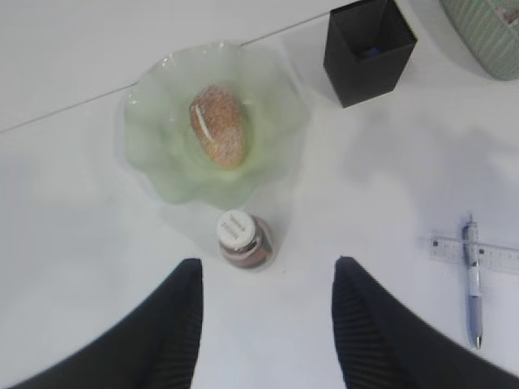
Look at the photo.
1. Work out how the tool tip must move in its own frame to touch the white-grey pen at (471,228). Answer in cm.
right 23.5, down 14.1 and forward 30.8
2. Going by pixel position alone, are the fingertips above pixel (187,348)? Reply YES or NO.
YES
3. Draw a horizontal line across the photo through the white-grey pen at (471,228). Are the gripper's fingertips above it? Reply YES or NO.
NO
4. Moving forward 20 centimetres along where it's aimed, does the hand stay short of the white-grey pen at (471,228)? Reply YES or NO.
YES
